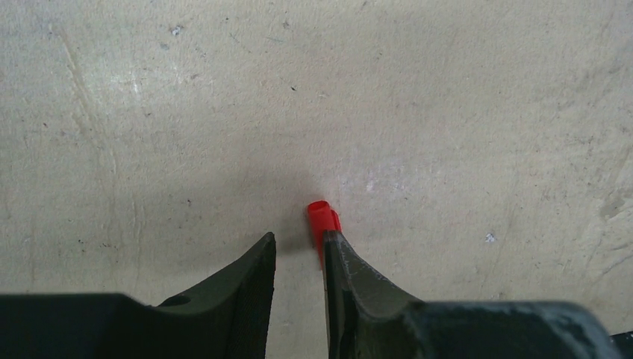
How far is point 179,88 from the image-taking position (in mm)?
132

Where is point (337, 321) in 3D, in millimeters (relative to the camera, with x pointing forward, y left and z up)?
(91, -4, -40)

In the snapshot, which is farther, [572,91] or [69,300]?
[572,91]

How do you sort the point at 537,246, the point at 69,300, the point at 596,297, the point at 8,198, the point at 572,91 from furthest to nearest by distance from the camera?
the point at 596,297 → the point at 537,246 → the point at 572,91 → the point at 8,198 → the point at 69,300

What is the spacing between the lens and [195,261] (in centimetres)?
15.7

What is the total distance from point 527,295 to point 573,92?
4.91 inches

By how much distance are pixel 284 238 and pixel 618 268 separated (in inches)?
8.67

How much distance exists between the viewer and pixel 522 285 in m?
0.199

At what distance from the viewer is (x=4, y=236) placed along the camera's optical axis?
13.9cm

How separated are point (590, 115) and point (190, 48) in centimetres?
20.1

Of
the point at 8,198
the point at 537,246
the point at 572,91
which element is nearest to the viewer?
the point at 8,198

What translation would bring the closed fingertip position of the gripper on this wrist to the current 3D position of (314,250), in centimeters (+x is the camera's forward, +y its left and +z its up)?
(1.8, -0.4, -1.1)

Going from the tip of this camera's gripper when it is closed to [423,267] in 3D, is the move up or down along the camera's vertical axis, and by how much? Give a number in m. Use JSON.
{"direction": "down", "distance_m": 0.024}

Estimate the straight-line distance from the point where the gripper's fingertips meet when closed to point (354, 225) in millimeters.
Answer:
30

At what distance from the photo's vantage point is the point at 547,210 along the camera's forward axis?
0.184m

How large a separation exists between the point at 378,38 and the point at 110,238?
151 millimetres

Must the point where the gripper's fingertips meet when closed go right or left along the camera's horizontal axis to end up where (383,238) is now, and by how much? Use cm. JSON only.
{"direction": "right", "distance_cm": 4.1}

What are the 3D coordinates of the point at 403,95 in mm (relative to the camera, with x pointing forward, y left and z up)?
(149, -38, 40)

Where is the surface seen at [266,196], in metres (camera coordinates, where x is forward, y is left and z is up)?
(0.153, 0.026, -0.007)

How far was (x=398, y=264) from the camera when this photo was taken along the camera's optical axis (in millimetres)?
178

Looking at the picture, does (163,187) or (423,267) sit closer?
(163,187)

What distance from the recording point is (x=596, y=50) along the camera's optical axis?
6.22 inches

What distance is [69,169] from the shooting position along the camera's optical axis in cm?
13.5

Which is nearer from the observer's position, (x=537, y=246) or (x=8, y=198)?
(x=8, y=198)

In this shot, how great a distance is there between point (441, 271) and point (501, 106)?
9.5cm

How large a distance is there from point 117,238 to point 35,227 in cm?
3.3

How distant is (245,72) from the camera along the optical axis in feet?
0.442
